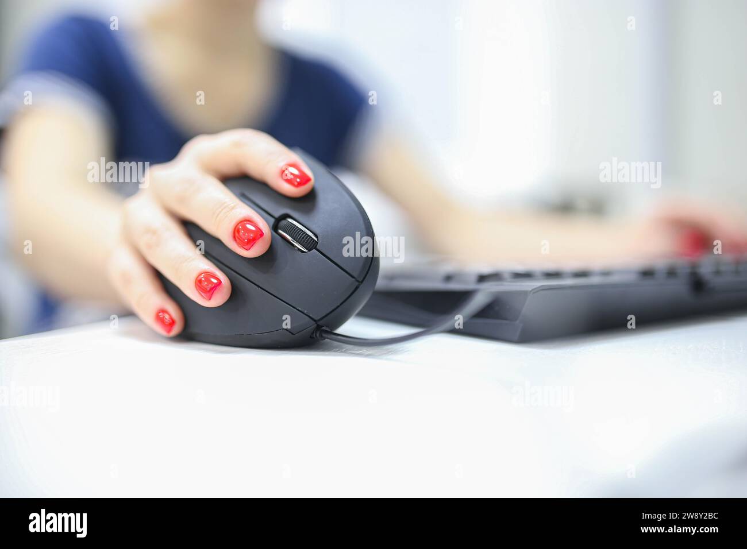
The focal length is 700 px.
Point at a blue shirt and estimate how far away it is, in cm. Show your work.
Pixel: (153, 132)
Edges: (22, 64), (353, 123)
Span in the image = sqrt((353 - 22)^2 + (123 - 64)^2) = 336 px
Real span ≈ 36.0 cm
Depth = focal length * real span / span in the image = 700 * 36.0 / 336 = 75.0 cm
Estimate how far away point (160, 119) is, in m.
0.749
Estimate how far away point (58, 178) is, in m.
0.562
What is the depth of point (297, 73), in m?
0.887
